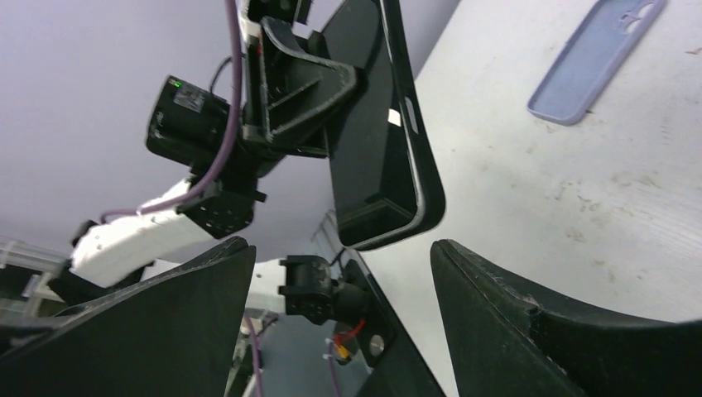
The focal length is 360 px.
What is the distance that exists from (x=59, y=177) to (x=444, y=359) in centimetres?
71.8

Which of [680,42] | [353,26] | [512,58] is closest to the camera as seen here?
[353,26]

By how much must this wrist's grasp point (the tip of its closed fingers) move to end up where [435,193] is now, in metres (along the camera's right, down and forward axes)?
(0.042, -0.020, 0.015)

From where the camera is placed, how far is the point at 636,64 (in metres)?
0.360

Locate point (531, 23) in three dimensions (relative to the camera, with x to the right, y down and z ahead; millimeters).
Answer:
(262, -249, 507)

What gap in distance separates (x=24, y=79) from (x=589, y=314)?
0.791 metres

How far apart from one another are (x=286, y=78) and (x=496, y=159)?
32.4 centimetres

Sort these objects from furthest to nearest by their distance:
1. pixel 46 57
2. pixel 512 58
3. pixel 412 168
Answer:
pixel 46 57 → pixel 512 58 → pixel 412 168

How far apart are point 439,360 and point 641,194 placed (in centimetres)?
27.7

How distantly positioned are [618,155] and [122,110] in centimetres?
73.4

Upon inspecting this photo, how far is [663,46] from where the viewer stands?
344mm

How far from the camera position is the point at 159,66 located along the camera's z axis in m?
0.624

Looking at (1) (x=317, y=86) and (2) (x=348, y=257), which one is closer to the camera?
(1) (x=317, y=86)

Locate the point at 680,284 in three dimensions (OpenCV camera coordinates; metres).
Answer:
(0.253, 0.066, 0.271)

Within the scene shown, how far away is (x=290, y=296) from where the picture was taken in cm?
50.2

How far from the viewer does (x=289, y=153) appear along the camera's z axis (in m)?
0.268

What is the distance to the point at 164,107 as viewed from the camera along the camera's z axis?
29.4 centimetres

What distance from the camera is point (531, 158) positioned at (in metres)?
0.427

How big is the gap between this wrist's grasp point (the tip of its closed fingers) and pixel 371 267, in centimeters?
49.1

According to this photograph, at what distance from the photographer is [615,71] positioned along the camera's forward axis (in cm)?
37.5

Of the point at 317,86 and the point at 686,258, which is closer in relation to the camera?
the point at 317,86

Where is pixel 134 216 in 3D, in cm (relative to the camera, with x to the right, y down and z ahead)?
(-24.5, 2.1, 40.8)

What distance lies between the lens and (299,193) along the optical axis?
0.808 m

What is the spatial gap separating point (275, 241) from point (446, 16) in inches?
24.16

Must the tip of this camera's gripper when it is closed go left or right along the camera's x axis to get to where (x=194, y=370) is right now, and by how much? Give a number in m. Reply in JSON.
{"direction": "left", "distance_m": 0.037}

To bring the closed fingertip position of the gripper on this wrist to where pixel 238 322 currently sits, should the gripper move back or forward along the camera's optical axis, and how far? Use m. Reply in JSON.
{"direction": "back", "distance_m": 0.019}

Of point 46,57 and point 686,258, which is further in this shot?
point 46,57
